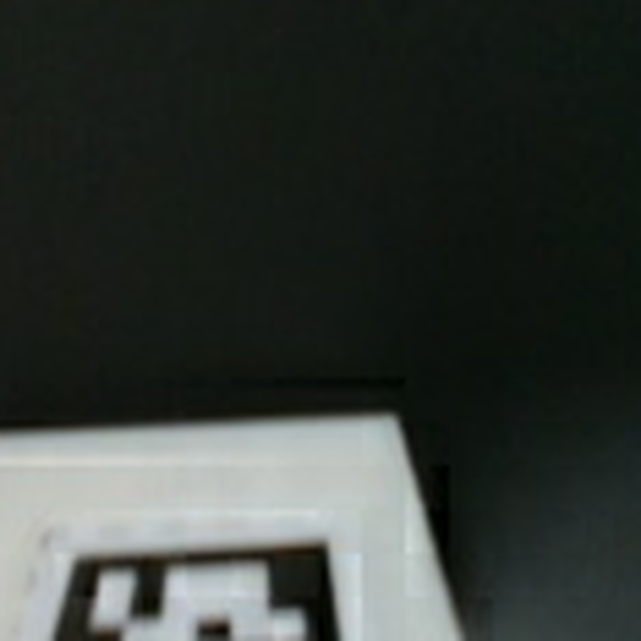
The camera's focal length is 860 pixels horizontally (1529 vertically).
So how far away from us is the spot at pixel 468,424 in this picture?

approximately 8.9 cm

Give me the range from the camera to the spot at pixel 8,419.

approximately 8.6 cm

Estimate how far from the lens the spot at pixel 134,369 is.

approximately 8.6 cm

depth of the spot at pixel 90,30

approximately 8.2 cm

From this vantage point, how far off is the spot at pixel 451,391?

approximately 8.9 cm

So how far away from us is the spot at pixel 84,276 in this picture?

approximately 8.5 cm

Give the 3D distance separating the spot at pixel 134,369 and the spot at pixel 451,391.

approximately 3.2 cm

How far is the spot at pixel 24,446 from where the picture was taken?

approximately 8.4 cm

